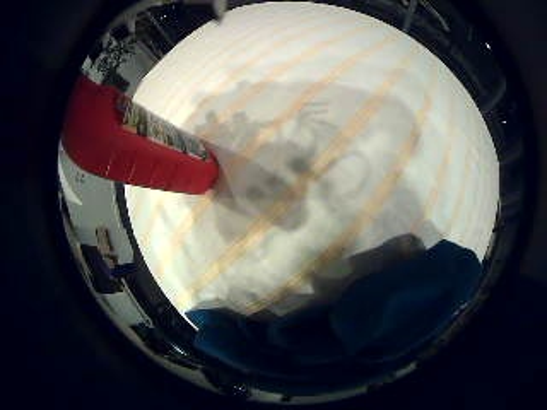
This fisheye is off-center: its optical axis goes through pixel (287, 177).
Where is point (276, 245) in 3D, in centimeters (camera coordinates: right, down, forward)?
(-1.4, 7.4, 11.5)

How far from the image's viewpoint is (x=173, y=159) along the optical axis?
0.239 ft

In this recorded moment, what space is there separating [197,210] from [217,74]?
0.241m

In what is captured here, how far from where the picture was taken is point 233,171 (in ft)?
0.446

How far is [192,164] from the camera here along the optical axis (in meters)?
0.093

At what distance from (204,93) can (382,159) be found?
28.7cm

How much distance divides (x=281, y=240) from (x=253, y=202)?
0.152 feet

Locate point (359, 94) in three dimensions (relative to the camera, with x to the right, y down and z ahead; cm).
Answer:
(9.1, -9.8, 14.0)

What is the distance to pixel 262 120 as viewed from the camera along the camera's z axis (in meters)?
0.147

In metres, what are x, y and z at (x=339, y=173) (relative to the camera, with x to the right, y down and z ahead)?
(0.049, 0.004, 0.123)

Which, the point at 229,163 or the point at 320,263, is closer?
the point at 320,263

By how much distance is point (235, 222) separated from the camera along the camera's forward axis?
0.124 meters

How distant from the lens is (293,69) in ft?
0.538

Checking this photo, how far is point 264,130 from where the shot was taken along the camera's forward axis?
14.3 centimetres

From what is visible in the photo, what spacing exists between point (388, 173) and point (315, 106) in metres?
0.112

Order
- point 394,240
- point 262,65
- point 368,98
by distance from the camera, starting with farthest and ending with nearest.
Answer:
point 262,65, point 368,98, point 394,240

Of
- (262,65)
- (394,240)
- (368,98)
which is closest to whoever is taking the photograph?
(394,240)

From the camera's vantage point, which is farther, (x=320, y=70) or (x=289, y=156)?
(x=320, y=70)

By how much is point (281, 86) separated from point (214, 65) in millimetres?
191

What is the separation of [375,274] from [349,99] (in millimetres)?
202

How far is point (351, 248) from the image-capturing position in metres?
0.105

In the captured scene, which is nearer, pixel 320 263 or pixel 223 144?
pixel 320 263

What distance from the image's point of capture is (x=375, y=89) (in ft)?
0.460
